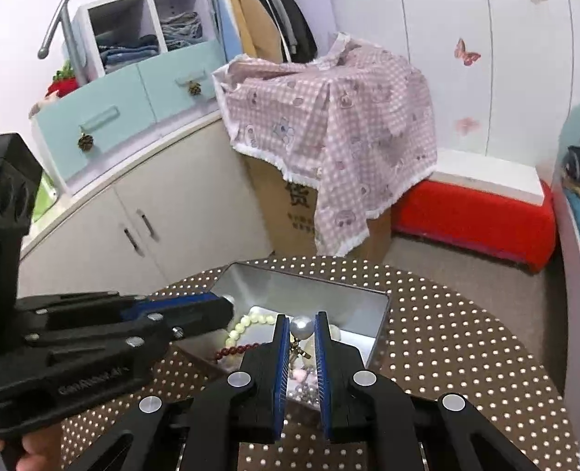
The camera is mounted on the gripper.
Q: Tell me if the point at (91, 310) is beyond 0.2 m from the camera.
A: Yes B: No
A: B
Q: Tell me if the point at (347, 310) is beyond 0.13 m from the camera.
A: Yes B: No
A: A
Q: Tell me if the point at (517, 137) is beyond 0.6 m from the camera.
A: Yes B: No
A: A
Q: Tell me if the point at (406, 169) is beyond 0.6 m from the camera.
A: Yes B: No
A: A
